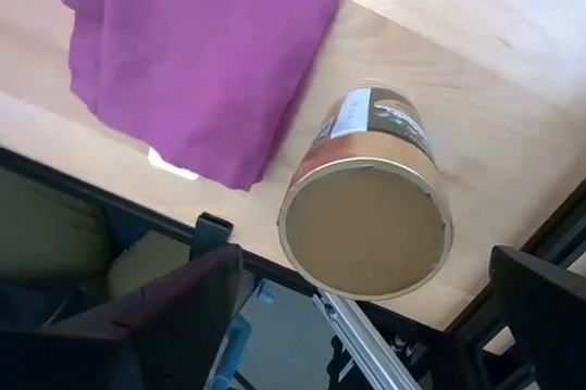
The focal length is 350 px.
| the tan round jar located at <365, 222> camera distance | 12 centimetres. |
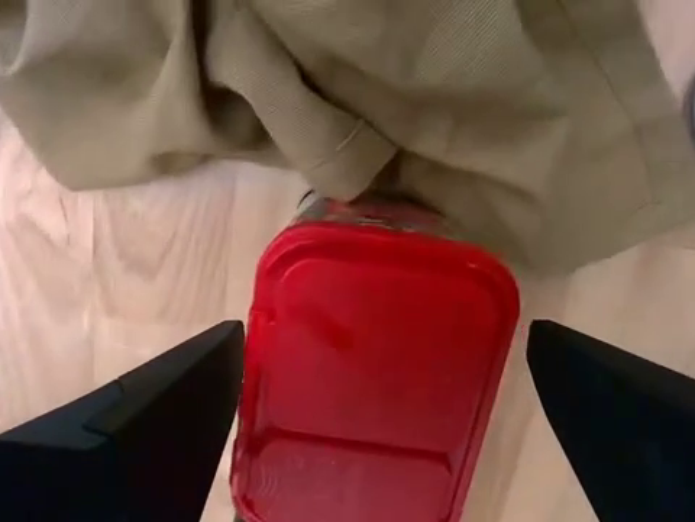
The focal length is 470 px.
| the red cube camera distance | 8 centimetres. |
